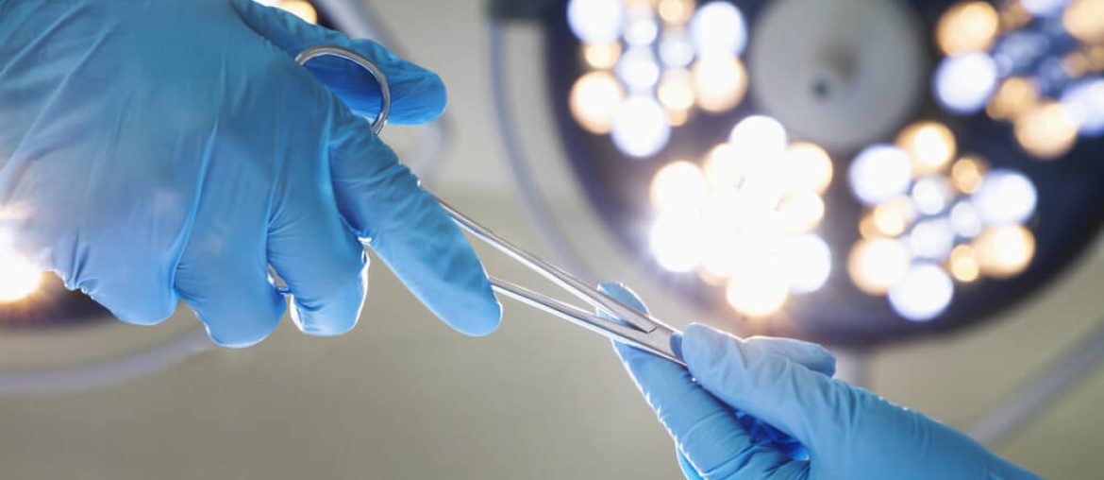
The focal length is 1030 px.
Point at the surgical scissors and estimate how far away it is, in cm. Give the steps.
Pixel: (590, 294)
Edges: (301, 52), (682, 364)
Apparent span = sqrt((682 - 301)^2 + (364 - 52)^2) = 492 px
Physical span ≈ 15.5 cm
Distance = focal length * physical span / apparent span = 1030 * 15.5 / 492 = 32.4 cm
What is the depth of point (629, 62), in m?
0.446
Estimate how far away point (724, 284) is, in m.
0.444
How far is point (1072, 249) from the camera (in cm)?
44.4
